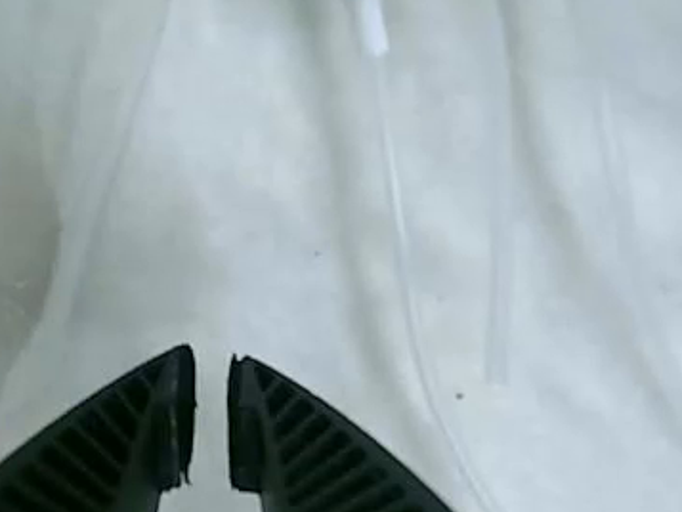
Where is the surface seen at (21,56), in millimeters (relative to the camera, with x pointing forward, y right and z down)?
(131, -49, -31)

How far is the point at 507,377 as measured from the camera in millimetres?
152

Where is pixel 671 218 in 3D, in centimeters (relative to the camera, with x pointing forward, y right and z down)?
(14.5, 5.3, -0.6)

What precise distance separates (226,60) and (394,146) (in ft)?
0.097

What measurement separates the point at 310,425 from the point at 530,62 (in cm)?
6.6

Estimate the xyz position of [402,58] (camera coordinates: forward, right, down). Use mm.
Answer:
(135, 9, -30)

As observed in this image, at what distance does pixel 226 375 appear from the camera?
147mm

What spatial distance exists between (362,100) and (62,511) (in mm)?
76

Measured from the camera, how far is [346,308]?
14.6 cm

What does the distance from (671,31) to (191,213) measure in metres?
0.078

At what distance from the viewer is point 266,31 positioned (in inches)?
5.23

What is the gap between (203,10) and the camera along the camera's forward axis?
0.432 ft

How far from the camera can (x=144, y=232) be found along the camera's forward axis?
14.0 cm

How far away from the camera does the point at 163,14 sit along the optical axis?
5.12 inches

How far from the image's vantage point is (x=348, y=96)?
13.6cm

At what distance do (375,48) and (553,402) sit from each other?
0.068 meters

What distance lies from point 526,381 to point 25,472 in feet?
0.287

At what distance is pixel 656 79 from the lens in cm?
13.9
